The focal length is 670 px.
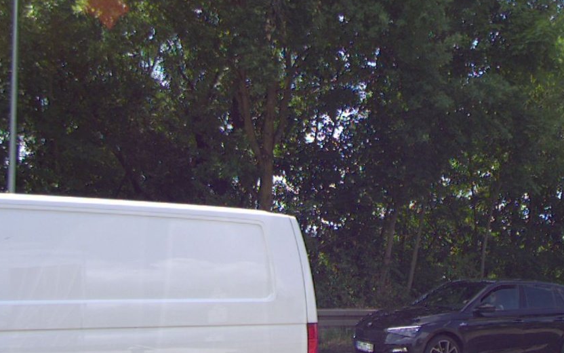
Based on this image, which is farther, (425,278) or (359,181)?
(425,278)

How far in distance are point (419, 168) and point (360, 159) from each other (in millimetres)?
1995

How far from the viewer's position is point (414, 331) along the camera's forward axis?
9.80 metres

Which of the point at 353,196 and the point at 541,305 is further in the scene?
the point at 353,196

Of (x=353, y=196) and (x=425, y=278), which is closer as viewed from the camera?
(x=353, y=196)

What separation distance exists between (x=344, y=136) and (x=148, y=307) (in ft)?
53.4

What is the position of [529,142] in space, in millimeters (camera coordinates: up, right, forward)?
(725, 5715, 15585)

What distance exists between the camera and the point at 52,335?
13.7 ft

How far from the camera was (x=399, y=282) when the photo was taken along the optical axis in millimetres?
18868

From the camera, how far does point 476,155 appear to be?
26029mm

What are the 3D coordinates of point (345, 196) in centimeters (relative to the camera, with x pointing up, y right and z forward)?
(-50, 164, 1720)

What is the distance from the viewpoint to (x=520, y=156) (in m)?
15.5

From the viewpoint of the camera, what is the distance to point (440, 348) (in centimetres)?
953

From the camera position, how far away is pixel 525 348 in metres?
10.1

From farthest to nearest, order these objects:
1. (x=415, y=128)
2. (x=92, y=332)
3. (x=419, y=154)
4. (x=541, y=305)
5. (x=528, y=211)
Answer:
(x=528, y=211)
(x=419, y=154)
(x=415, y=128)
(x=541, y=305)
(x=92, y=332)

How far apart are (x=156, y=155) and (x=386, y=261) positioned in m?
6.92

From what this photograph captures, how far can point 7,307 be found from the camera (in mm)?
4116

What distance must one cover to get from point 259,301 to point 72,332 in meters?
1.31

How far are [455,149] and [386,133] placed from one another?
207 centimetres

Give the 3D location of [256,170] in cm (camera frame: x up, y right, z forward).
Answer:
(12, -59, 1599)

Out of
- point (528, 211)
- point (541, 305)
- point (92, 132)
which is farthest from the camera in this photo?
point (528, 211)

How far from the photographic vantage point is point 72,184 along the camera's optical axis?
16.0 metres

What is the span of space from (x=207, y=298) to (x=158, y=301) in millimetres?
341
